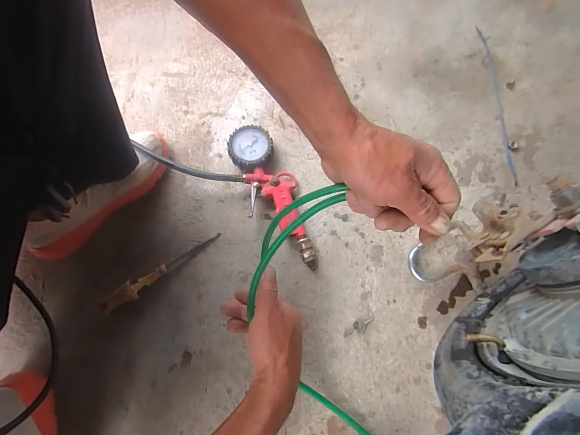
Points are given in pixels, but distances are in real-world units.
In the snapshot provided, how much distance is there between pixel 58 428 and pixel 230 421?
35.5 cm

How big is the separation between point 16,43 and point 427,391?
0.562 meters

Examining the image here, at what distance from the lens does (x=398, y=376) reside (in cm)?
43.2

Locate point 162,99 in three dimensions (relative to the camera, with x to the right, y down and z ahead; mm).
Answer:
(-246, -227, 592)

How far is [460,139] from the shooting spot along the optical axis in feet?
1.699

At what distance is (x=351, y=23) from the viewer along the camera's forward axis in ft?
1.909

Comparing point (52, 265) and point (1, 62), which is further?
point (52, 265)

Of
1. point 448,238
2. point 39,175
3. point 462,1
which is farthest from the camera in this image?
point 462,1

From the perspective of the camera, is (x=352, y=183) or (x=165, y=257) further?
(x=165, y=257)

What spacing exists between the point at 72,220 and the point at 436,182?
0.494 meters

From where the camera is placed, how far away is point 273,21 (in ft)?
0.740

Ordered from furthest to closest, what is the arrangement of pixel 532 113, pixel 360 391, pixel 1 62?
pixel 532 113
pixel 360 391
pixel 1 62

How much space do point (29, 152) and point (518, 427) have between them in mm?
376

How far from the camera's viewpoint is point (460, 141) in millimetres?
517

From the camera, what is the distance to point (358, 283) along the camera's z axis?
0.464m

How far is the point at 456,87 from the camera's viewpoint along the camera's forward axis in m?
0.537

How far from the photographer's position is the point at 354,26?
0.578 metres

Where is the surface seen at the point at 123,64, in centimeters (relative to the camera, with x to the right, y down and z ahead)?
(-34.9, -32.1, 64.5)

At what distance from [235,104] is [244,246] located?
0.852ft

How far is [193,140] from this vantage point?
55.7 centimetres

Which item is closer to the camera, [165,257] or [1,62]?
[1,62]

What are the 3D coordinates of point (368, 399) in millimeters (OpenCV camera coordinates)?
(109, 252, 425)

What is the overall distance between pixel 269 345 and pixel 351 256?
20.7 cm
